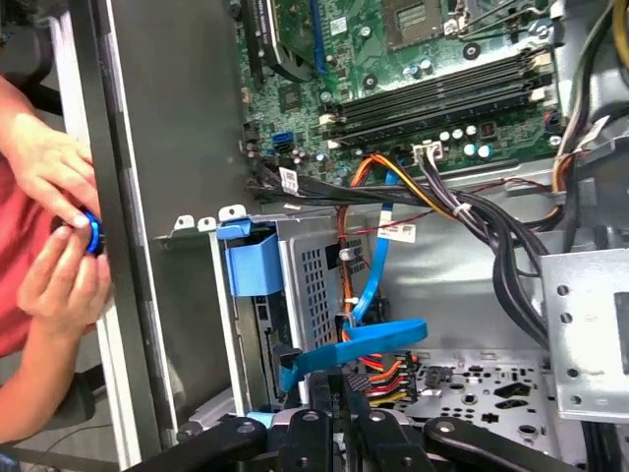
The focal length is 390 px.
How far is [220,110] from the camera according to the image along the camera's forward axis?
328 millimetres

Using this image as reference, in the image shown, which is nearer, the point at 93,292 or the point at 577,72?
the point at 577,72

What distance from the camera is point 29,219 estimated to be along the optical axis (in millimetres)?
646

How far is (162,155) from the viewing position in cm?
24.9

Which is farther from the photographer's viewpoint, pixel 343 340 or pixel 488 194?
pixel 488 194

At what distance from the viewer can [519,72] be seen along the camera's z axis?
257 millimetres

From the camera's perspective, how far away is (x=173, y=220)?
25.2 centimetres

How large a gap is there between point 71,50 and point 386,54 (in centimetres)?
42.8

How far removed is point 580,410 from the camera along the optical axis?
0.14 m

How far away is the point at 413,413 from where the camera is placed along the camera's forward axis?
245 mm

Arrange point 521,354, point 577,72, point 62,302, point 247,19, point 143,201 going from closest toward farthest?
point 143,201 → point 577,72 → point 521,354 → point 247,19 → point 62,302

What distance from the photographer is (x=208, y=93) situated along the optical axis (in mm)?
315

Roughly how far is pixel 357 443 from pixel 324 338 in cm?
13.0

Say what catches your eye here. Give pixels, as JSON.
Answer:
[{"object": "flat blue cable", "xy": [364, 349]}]

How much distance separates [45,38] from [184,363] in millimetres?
659

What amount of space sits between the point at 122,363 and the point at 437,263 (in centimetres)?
42.0

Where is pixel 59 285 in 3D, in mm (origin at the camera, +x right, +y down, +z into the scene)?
(-282, 51, 431)

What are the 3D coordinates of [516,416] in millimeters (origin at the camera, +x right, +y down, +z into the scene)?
(118, 102, 223)
